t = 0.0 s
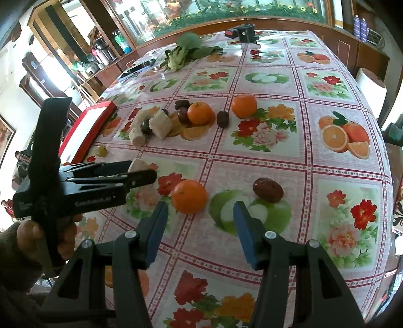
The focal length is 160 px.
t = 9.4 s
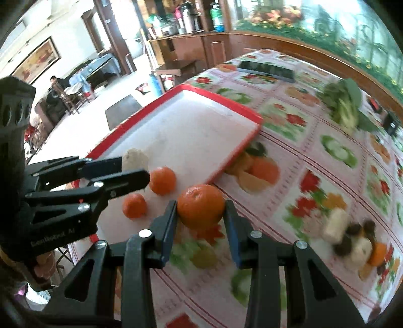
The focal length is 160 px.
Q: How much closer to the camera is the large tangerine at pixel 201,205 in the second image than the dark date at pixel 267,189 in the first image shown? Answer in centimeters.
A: 3.3 cm
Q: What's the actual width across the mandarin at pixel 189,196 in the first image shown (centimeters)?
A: 3.7 cm
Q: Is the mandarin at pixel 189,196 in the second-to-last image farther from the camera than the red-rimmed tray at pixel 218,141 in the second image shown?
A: no
